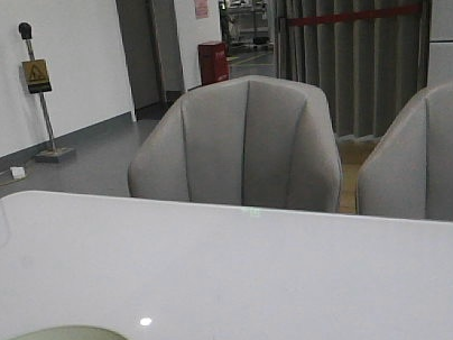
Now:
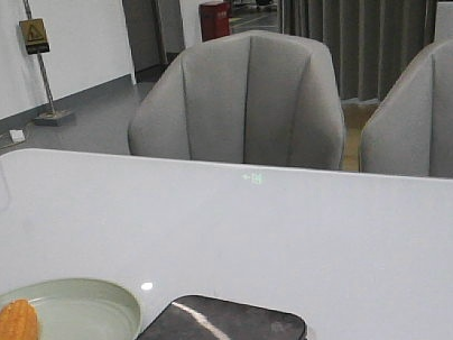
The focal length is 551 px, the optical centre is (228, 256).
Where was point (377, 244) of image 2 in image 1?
[375, 288]
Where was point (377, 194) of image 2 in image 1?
[374, 237]
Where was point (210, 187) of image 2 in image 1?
[209, 230]
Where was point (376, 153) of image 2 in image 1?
[372, 194]
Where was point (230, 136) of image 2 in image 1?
[228, 177]
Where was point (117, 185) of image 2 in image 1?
[116, 228]
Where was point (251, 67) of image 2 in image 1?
[249, 111]
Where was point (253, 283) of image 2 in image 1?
[253, 329]
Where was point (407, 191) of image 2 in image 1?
[404, 234]
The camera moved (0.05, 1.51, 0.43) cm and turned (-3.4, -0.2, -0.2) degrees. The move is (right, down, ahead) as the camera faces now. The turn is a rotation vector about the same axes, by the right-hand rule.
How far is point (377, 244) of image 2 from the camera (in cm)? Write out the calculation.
Match in image 1: (375, 288)
Lens distortion: small
Without the rotation = (375, 288) rotated by (3.4, 0.2, 0.2) degrees = (377, 256)
Disparity in y = 256 - 244 = 12 px
Pixels from centre = 256 - 256 = 0 px
Depth = (focal length * move down - pixels from centre * move ahead) / disparity = (551 * 1.51 - 0 * 0.43) / 12 = (832.01 - 0) / 12 = 832.01 / 12 = 69.3 cm
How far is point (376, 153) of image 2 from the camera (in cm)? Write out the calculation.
Match in image 1: (372, 194)
Lens distortion: small
Without the rotation = (372, 194) rotated by (3.4, 0.2, 0.2) degrees = (376, 161)
Disparity in y = 161 - 153 = 8 px, too small to triangulate
Depth by eye ≈ 107.6 cm
